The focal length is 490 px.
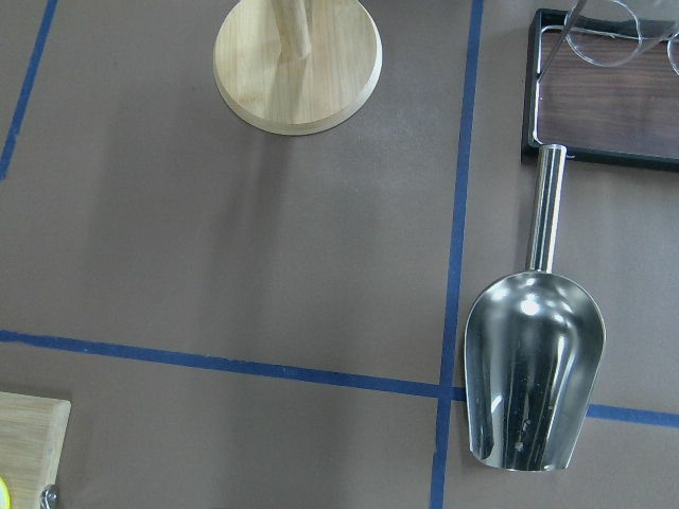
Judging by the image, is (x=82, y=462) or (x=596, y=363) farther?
(x=82, y=462)

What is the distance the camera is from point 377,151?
0.424 metres

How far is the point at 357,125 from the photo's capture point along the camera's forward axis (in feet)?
1.411

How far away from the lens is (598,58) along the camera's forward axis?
0.429 metres

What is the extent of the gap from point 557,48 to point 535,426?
0.948ft

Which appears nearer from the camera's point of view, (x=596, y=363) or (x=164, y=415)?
(x=596, y=363)

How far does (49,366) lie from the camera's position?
39.5 centimetres

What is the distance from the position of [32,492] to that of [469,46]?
0.507m

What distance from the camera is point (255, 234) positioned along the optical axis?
412 millimetres

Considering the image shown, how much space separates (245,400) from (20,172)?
0.284 metres

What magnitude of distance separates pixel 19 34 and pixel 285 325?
1.240 feet

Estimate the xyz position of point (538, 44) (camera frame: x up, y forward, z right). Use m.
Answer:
(0.184, 0.430, 0.173)

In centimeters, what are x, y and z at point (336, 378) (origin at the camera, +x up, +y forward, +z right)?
(-9.8, 38.5, -0.3)

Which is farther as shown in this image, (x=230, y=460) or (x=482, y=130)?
(x=482, y=130)

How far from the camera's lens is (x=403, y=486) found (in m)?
0.367

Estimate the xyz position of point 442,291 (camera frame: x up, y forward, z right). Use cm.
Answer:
(-3.1, 39.7, 8.3)

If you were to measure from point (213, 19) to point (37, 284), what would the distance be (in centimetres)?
28.4

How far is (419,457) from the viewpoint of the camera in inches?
14.59

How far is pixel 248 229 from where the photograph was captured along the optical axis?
414 mm

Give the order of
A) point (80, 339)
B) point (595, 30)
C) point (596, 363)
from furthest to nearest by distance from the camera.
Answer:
1. point (595, 30)
2. point (80, 339)
3. point (596, 363)

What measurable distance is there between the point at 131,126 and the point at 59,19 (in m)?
0.138

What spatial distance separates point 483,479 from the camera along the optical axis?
0.366 meters

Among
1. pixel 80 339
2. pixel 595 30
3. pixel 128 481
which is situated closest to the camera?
pixel 128 481
